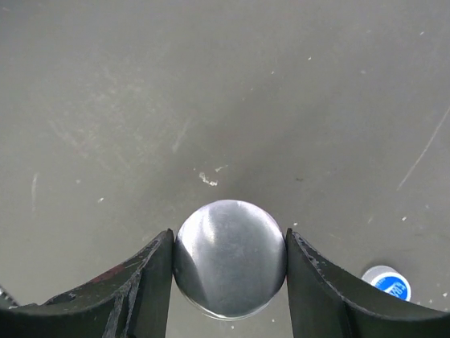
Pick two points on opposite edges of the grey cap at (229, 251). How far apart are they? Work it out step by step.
Actual size ≈ 5.2 cm
Edge pixels: (229, 200), (229, 319)
Size in the image = 319 - 200 = 119 px
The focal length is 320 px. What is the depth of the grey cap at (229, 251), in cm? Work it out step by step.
Depth = focal length × actual size / size in the image = 320 × 5.2 / 119 = 14.0 cm
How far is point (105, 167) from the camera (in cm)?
22.8
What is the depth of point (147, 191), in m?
0.228
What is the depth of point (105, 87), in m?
0.225
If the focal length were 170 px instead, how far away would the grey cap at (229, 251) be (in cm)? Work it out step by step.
Depth = focal length × actual size / size in the image = 170 × 5.2 / 119 = 7.4 cm
